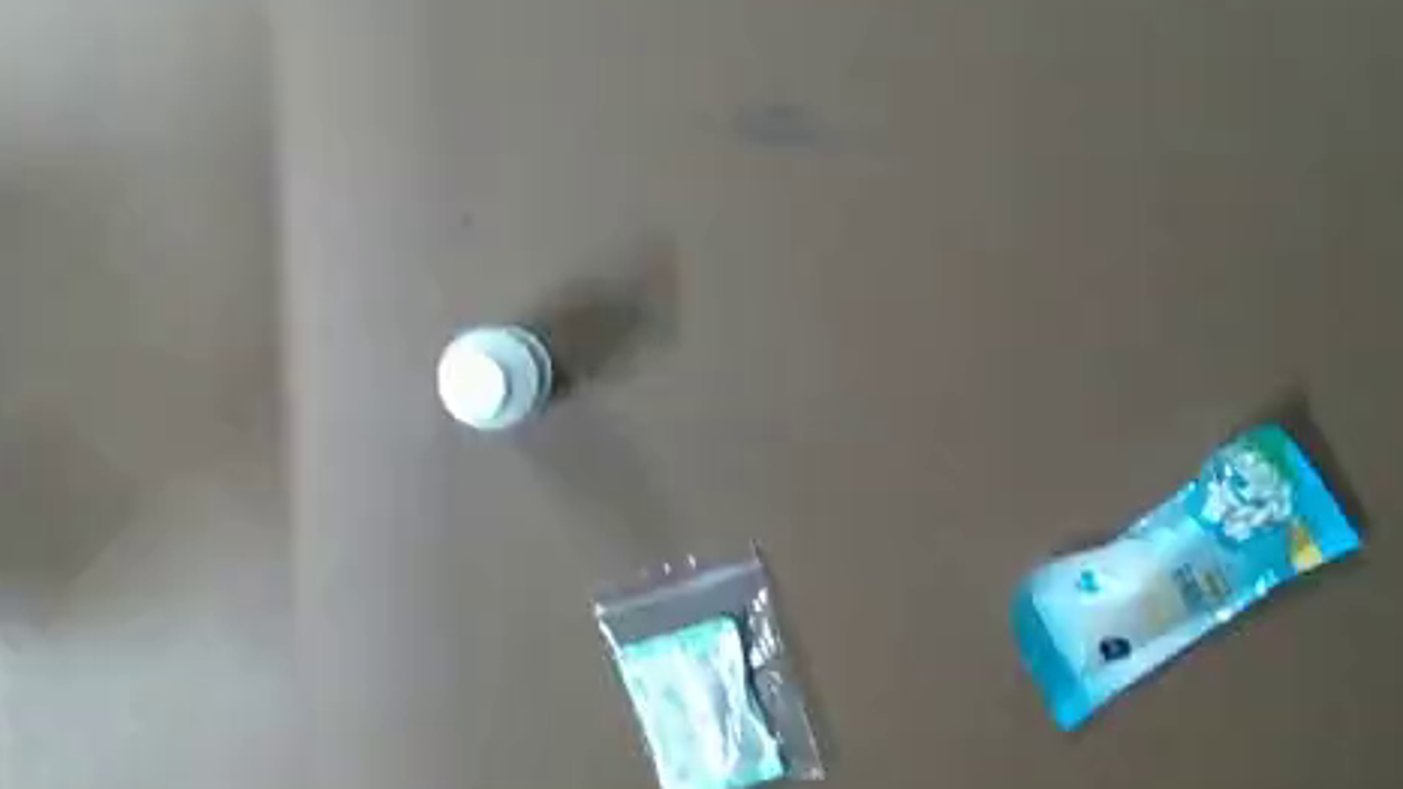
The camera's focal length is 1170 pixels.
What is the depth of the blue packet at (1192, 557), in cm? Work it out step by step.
True span: about 16.9 cm
Edges: (1026, 663), (1319, 478)
Apparent span = sqrt((1319 - 1026)^2 + (663 - 478)^2) = 347 px
Distance from the camera = focal length * true span / apparent span = 1170 * 16.9 / 347 = 57.0 cm
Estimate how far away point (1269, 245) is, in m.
0.57
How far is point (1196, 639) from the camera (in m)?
0.59
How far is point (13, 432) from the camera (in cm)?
60.8
